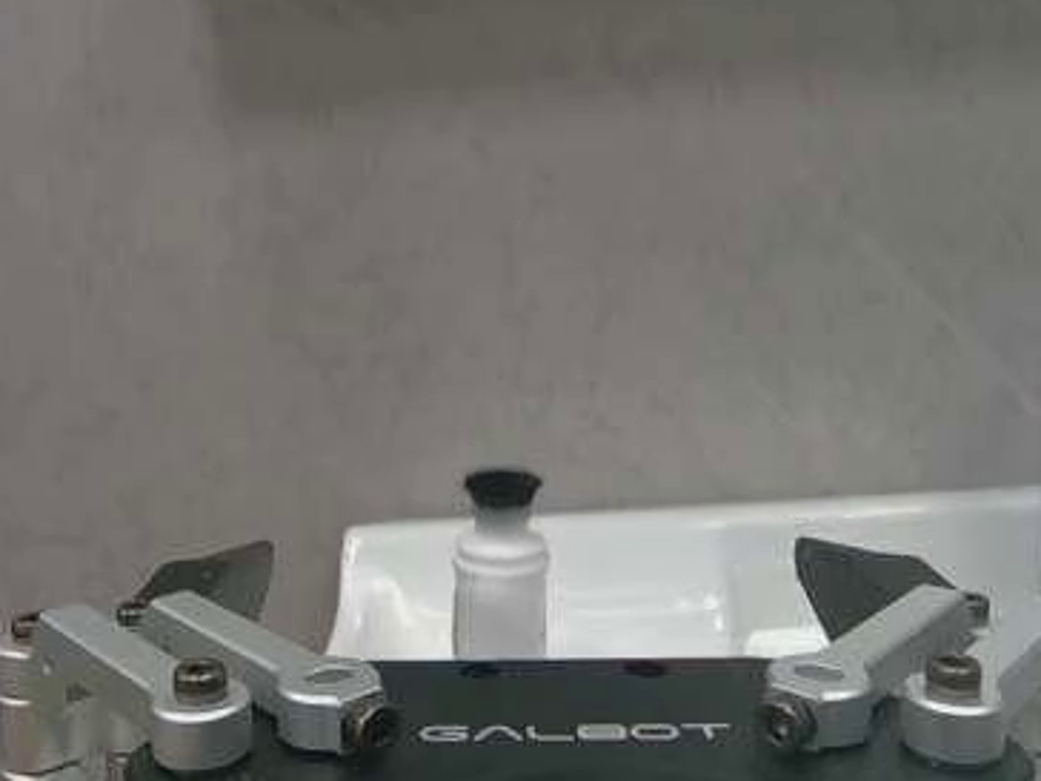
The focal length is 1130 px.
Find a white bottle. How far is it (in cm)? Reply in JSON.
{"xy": [504, 559], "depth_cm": 44.7}
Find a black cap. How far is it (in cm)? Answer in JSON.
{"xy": [490, 487], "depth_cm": 45.5}
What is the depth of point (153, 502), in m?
0.66
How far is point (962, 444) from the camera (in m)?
0.65
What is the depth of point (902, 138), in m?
0.62
